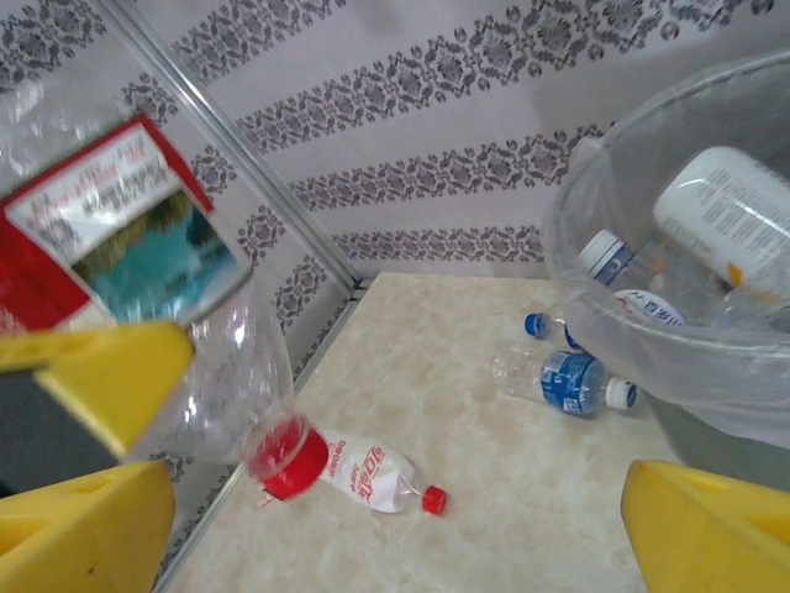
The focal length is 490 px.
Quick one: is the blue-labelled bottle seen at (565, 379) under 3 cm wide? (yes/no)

No.

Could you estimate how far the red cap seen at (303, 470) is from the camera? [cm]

Approx. 20.0 cm.

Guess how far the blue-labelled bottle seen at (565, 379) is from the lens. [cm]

Approx. 52.1 cm.

